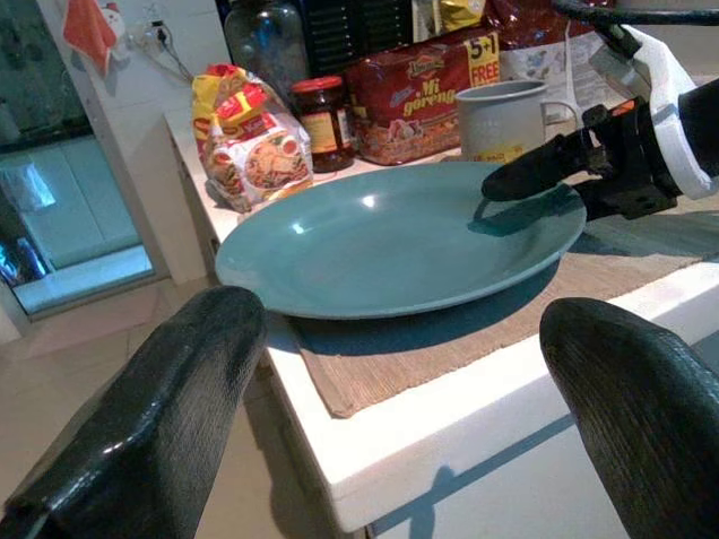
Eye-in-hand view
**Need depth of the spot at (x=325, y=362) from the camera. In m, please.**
around 0.234 m

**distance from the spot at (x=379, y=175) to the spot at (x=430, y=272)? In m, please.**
around 0.134 m

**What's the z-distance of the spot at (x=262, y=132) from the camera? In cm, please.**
around 46.2 cm

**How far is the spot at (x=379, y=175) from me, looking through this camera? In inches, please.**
around 15.5 in

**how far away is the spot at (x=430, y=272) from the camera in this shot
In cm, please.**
around 29.1 cm

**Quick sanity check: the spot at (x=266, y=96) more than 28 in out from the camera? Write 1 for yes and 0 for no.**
0

